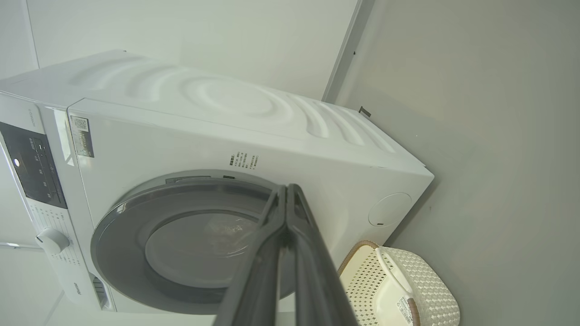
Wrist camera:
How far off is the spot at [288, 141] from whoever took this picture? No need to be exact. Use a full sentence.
The distance from the camera to the spot at [288, 141] is 41 cm.
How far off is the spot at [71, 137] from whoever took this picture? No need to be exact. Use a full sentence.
The distance from the camera to the spot at [71, 137] is 31 cm.
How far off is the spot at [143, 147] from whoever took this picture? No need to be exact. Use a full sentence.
The distance from the camera to the spot at [143, 147] is 34 cm.
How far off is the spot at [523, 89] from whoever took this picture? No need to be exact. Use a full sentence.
The distance from the camera to the spot at [523, 89] is 39 cm.
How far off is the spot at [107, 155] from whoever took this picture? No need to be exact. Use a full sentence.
The distance from the camera to the spot at [107, 155] is 34 cm.
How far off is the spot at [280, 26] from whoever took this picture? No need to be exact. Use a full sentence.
The distance from the camera to the spot at [280, 26] is 83 cm.
